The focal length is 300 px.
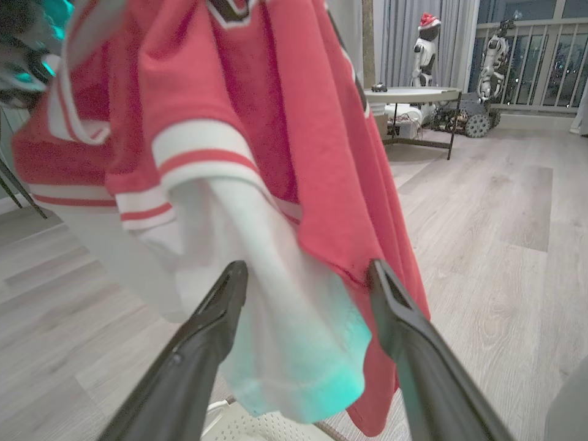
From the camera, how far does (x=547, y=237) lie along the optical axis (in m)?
1.15

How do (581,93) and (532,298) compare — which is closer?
(532,298)

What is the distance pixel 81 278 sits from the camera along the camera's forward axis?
3.827 feet

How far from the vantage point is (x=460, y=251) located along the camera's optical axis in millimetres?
1103

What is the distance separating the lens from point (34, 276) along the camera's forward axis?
3.995ft

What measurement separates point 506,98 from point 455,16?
969 millimetres

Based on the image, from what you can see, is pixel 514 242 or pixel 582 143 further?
pixel 582 143

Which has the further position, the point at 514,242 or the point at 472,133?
the point at 472,133

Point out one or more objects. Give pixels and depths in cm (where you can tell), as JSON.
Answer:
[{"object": "garment", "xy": [256, 92]}, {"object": "chair leg", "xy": [16, 183]}, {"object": "low table", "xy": [413, 95], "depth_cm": 192.7}]

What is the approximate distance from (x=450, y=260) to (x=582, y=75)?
118.16 inches

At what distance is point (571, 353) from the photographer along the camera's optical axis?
684mm

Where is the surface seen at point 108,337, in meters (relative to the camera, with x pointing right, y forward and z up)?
(-0.518, 0.865, -0.326)

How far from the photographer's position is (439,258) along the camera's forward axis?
107.6 centimetres

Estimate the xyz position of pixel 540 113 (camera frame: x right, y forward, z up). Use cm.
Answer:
(242.1, 287.6, 105.7)

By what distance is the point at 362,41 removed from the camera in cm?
262.9

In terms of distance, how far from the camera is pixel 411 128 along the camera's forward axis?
2755 millimetres

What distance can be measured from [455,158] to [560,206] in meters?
0.84

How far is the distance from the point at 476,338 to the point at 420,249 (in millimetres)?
417
